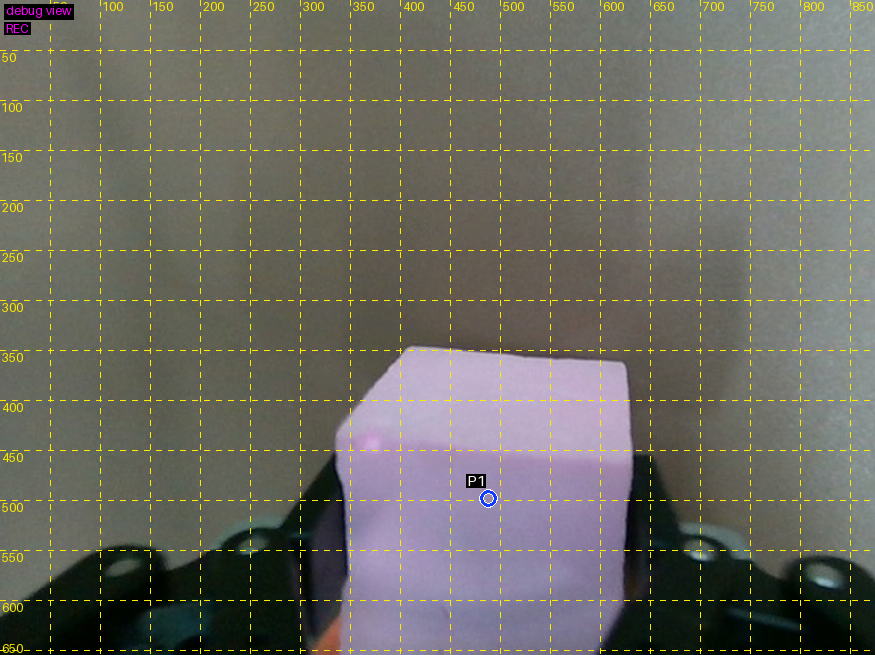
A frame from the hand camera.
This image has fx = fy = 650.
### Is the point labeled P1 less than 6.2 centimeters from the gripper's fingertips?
Yes

